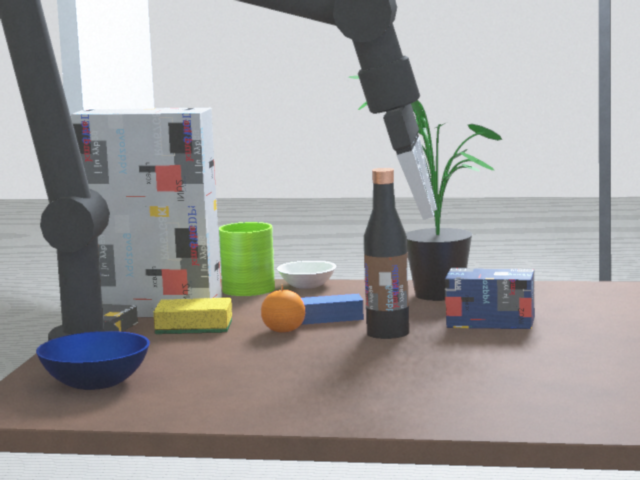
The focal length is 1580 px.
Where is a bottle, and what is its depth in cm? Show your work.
Position in the image: (385, 263)
Opposite edges: (382, 168), (388, 338)
Apparent size = √((388 - 382)² + (338 - 168)²) = 170 px
Actual size ≈ 23.4 cm
Depth = focal length × actual size / apparent size = 1580 × 23.4 / 170 = 217.5 cm
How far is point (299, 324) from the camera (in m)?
2.221
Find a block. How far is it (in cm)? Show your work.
Position in the image: (333, 309)
Opposite edges: (305, 311), (362, 306)
Apparent size = √((362 - 305)² + (311 - 306)²) = 57 px
Actual size ≈ 8.2 cm
Depth = focal length × actual size / apparent size = 1580 × 8.2 / 57 = 227.3 cm
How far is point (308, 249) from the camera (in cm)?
593.9
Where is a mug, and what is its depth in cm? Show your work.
Position in the image: (247, 258)
Opposite edges: (220, 260), (273, 257)
Apparent size = √((273 - 220)² + (260 - 257)²) = 53 px
Actual size ≈ 8.2 cm
Depth = focal length × actual size / apparent size = 1580 × 8.2 / 53 = 244.5 cm
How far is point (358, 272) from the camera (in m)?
5.535
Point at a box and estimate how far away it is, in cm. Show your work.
Position in the image: (153, 202)
Opposite edges: (141, 109), (152, 316)
Apparent size = √((152 - 141)² + (316 - 109)²) = 207 px
Actual size ≈ 30.7 cm
Depth = focal length × actual size / apparent size = 1580 × 30.7 / 207 = 234.3 cm
